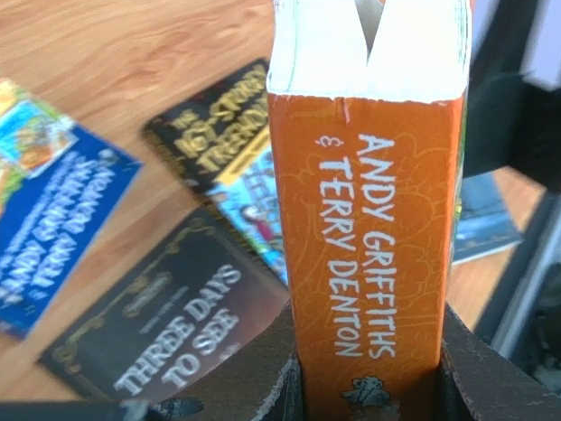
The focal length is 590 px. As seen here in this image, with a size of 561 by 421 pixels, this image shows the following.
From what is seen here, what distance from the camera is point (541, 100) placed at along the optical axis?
274 millimetres

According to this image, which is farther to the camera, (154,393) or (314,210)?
(154,393)

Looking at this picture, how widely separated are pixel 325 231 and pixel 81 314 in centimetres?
33.2

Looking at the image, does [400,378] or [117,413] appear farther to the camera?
[400,378]

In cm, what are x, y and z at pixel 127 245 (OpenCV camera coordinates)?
(-10.2, 2.4, 42.3)

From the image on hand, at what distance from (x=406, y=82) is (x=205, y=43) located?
0.50m

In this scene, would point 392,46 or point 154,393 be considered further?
point 154,393

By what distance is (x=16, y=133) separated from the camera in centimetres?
39.1

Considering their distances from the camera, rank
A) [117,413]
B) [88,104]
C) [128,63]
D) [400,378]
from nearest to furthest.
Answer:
[117,413], [400,378], [88,104], [128,63]

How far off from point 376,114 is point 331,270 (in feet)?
0.08

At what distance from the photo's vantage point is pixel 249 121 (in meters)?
0.49

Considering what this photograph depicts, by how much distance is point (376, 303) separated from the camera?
8.5 cm

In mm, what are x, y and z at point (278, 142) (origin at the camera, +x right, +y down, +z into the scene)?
(0, -8, 72)

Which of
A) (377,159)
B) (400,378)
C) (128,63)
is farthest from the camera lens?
(128,63)

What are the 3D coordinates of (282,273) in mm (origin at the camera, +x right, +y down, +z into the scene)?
(3, 47, 447)

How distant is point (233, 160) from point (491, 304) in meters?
0.30

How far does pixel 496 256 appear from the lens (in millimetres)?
609

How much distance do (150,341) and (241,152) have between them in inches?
6.55

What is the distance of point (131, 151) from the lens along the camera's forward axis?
0.46 metres

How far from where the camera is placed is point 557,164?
0.898 ft

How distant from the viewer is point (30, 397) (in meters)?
0.35

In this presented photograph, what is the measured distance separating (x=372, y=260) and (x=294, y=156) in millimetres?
19

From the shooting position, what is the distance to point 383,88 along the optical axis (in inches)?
2.61
